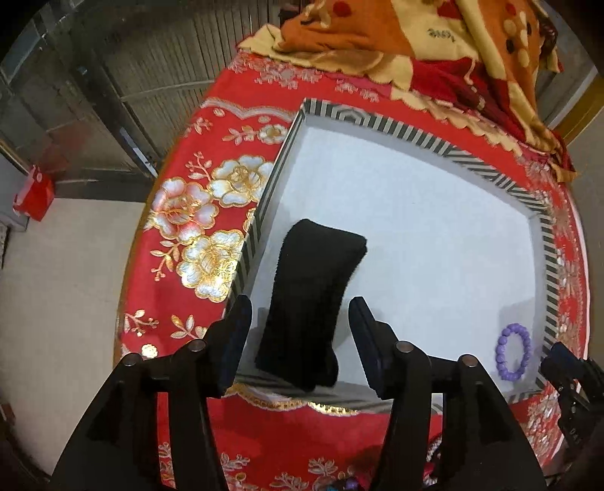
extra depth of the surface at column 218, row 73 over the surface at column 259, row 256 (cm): 36.5
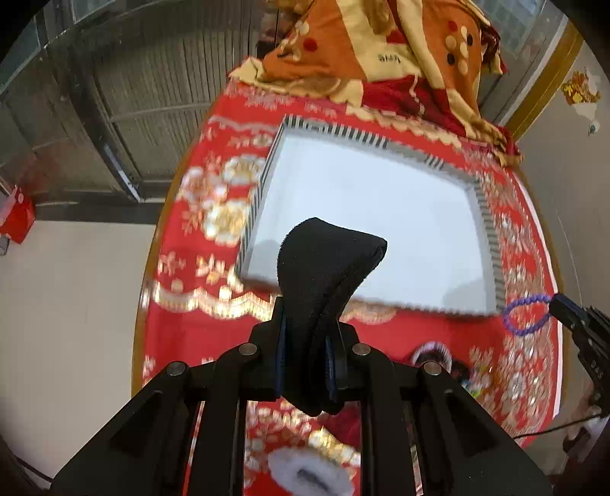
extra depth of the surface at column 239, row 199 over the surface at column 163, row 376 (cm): 20.3
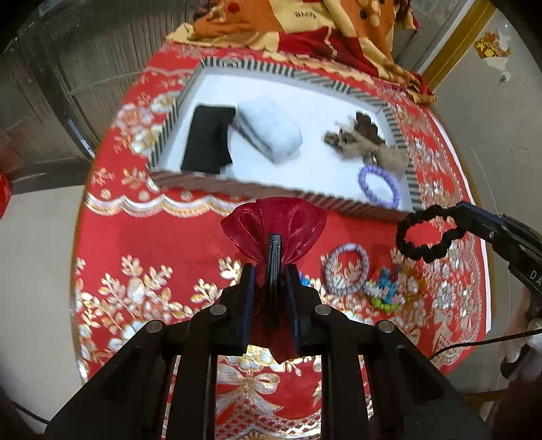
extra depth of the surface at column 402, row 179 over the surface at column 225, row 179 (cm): 8.0
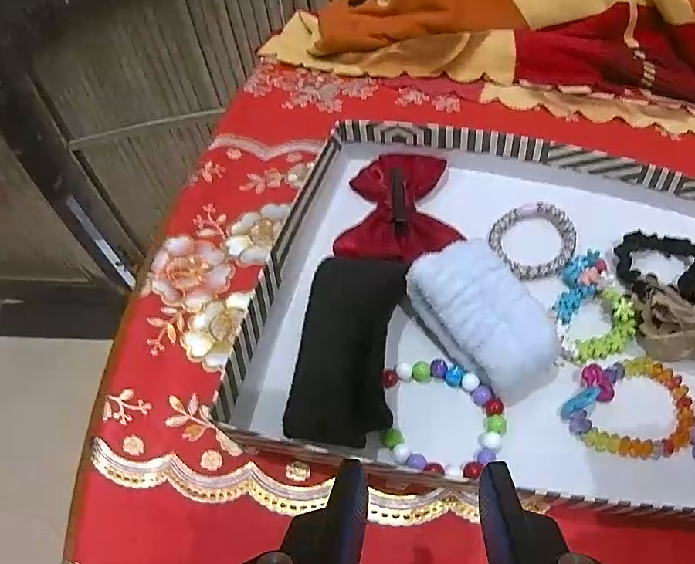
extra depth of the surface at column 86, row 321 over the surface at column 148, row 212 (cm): 25.1
